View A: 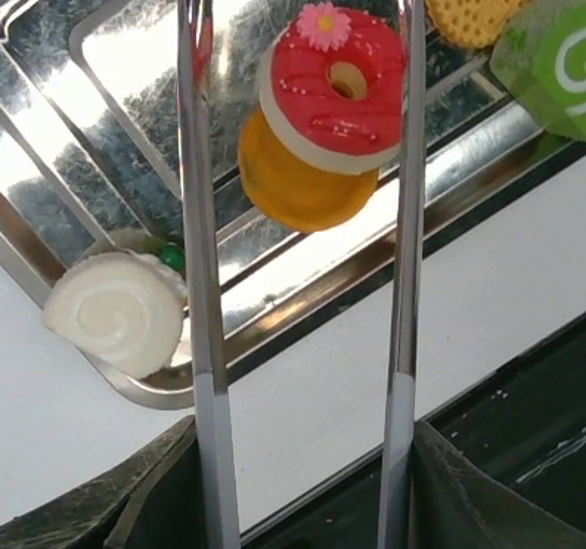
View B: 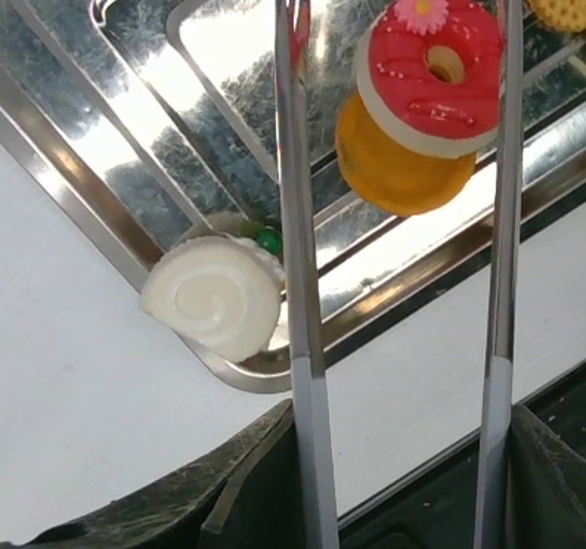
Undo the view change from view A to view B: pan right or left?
right
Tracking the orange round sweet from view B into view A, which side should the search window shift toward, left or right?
left
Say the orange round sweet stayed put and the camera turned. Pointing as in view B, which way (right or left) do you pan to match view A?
right
